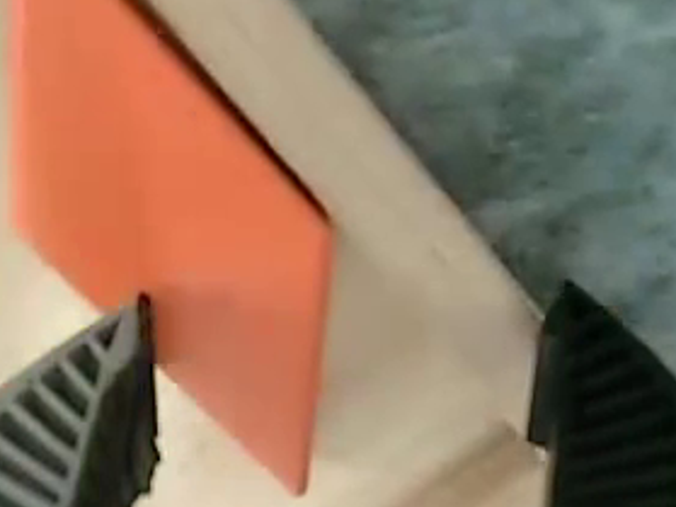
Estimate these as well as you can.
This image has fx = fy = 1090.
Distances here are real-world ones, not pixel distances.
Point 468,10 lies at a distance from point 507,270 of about 1.3in.
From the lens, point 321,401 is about 5.4in away.
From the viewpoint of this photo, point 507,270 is 5.4in away.
